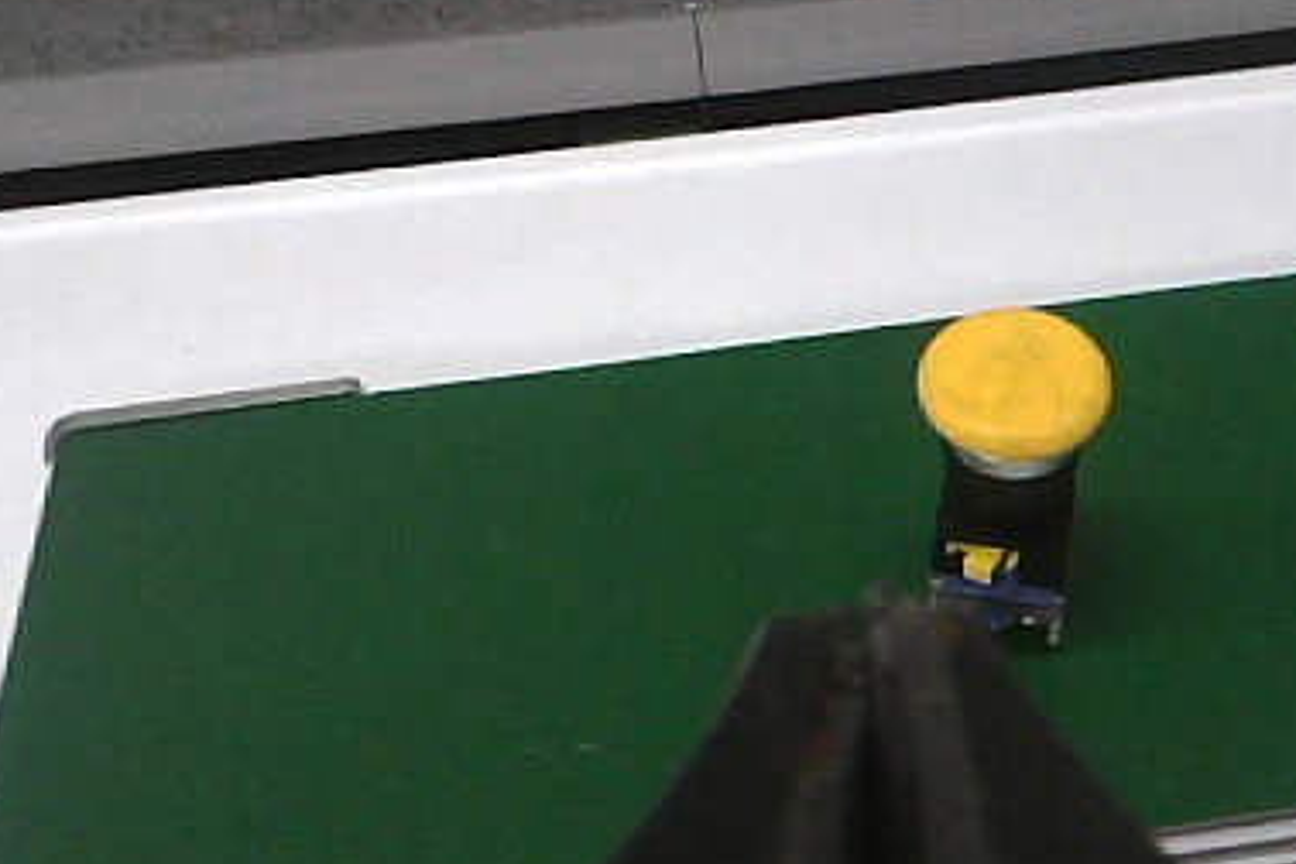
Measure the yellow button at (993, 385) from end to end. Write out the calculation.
Physical size ≈ 3.7 cm
Edge pixels: (920, 385), (1109, 385)
Apparent size = 1109 - 920 = 189 px
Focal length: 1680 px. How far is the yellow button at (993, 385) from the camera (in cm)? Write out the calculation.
Distance = focal length * physical size / apparent size = 1680 * 3.7 / 189 = 32.9 cm
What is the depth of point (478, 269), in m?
0.56
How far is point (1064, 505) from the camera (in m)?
0.35
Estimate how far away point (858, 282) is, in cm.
54.8
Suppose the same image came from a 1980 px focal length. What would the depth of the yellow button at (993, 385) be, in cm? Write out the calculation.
Distance = focal length * physical size / apparent size = 1980 * 3.7 / 189 = 38.8 cm
